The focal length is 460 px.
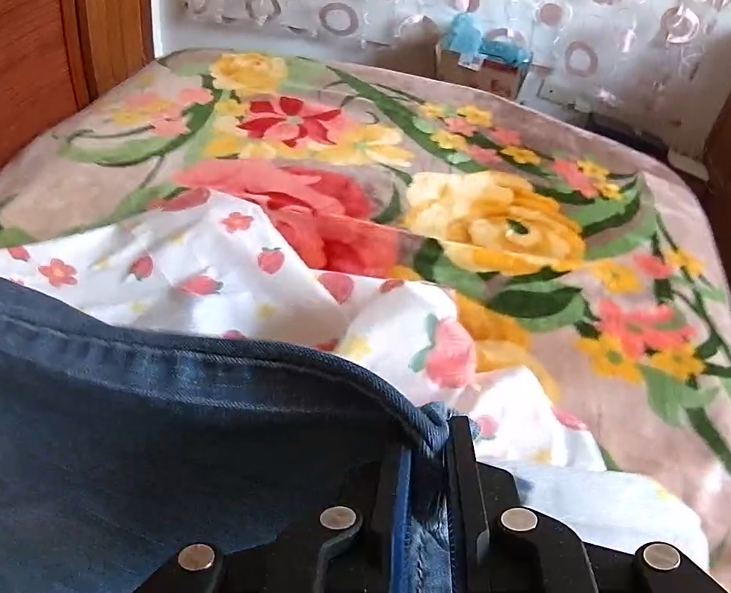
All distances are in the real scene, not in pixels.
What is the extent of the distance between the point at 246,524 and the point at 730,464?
0.574 meters

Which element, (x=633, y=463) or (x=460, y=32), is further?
(x=460, y=32)

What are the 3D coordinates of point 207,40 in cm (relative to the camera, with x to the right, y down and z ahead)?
(-68.7, -105.6, 165.6)

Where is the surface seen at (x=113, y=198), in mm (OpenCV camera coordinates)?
(-380, -147, 614)

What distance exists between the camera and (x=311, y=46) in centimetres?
160.2

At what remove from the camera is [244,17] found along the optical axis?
5.108ft

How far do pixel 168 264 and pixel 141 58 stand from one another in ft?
5.683

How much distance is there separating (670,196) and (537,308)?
56.8 cm

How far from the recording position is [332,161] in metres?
0.752

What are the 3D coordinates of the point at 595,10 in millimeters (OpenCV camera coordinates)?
(735, -989, 1224)

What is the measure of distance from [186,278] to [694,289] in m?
0.751

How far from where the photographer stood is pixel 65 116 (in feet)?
2.890

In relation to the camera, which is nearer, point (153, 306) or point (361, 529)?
point (361, 529)

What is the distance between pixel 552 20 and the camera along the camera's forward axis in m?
1.309

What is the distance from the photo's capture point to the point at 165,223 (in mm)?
530

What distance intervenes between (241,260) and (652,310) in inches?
22.18

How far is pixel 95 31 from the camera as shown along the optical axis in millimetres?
867

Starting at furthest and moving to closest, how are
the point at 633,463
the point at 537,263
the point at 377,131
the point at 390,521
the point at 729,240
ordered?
the point at 729,240 → the point at 377,131 → the point at 537,263 → the point at 633,463 → the point at 390,521

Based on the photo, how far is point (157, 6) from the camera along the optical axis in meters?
1.568

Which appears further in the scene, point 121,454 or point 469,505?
point 121,454

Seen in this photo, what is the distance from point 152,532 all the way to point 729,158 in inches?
72.44

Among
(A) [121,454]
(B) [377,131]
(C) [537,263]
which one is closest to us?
(A) [121,454]

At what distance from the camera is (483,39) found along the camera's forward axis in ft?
4.616
